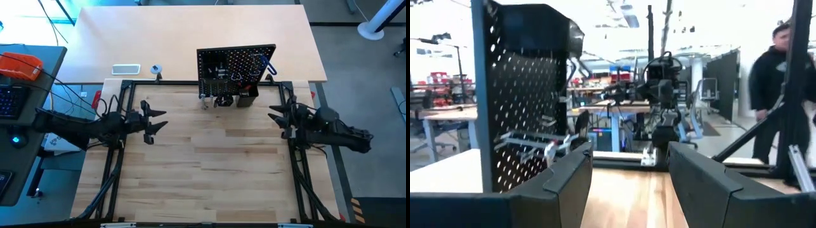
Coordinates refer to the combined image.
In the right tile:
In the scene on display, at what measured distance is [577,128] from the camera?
445 millimetres

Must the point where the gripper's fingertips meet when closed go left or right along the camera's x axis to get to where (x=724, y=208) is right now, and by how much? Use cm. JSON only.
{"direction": "right", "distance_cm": 2.3}

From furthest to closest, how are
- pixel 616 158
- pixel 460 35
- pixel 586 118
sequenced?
pixel 460 35 → pixel 616 158 → pixel 586 118

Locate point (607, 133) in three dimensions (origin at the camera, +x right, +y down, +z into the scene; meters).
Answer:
(-0.083, 0.210, 2.544)

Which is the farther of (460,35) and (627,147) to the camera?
(460,35)

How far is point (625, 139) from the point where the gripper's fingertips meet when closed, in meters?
2.58

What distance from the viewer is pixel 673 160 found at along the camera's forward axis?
0.10 metres

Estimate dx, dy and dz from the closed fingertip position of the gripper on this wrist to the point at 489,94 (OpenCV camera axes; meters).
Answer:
(-0.180, -0.048, 0.169)

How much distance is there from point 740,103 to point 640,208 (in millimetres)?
5121

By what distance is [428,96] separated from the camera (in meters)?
2.89

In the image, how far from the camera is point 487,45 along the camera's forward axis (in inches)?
10.44

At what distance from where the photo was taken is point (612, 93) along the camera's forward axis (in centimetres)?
225.2

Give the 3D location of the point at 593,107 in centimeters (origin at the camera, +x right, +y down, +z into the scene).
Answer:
(-23.5, -9.5, 234.2)

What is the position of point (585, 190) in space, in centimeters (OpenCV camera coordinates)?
(-1.2, 3.2, 8.8)

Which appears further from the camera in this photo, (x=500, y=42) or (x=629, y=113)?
(x=629, y=113)

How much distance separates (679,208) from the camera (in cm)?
50.3

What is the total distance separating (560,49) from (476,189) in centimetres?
61.8

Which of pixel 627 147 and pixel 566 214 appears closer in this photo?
pixel 566 214

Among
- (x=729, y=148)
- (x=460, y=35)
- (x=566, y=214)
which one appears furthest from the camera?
(x=460, y=35)

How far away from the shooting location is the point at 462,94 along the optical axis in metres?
3.57

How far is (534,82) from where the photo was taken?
1.351 ft

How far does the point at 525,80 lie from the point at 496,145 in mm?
137

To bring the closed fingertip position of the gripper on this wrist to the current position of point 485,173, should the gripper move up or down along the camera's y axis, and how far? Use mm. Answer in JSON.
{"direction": "down", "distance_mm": 61}

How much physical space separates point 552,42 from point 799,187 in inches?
29.17

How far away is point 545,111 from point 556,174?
1.389ft

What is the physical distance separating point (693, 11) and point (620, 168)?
15.564 feet

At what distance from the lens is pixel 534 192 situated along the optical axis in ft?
0.19
